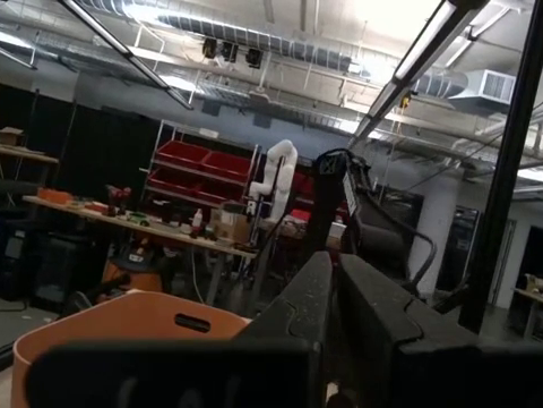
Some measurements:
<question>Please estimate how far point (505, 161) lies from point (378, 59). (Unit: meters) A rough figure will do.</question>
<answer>roughly 2.9 meters</answer>
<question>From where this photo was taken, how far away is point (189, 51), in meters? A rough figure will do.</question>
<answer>roughly 4.4 meters</answer>
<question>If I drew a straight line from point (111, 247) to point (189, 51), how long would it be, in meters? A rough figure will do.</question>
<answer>roughly 2.5 meters</answer>
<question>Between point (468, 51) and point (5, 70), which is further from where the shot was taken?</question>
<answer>point (5, 70)</answer>
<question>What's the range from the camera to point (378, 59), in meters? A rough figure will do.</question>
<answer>roughly 3.3 meters</answer>
